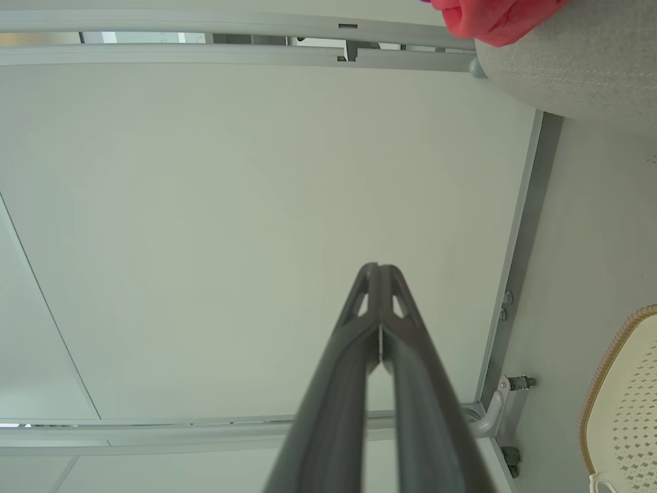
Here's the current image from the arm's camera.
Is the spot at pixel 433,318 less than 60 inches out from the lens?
Yes.
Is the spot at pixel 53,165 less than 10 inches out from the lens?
No.
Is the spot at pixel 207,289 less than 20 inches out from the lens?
No.
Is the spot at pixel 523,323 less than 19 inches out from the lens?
No.
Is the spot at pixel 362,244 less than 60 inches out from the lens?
Yes.
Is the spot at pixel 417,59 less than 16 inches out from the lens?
No.
